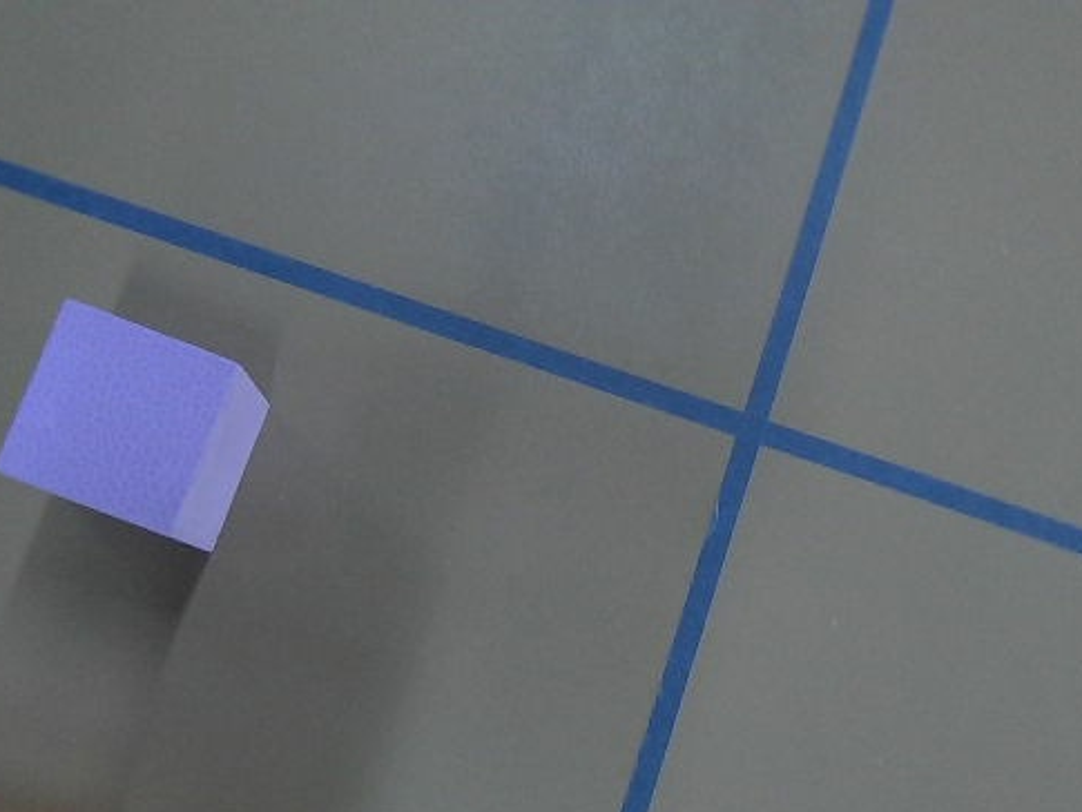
Input: Does a 9.9 centimeters opening suffice to grasp the purple block across its width? Answer yes or no.
Output: yes
Input: Estimate depth: the purple block.
Output: 33.5 centimeters
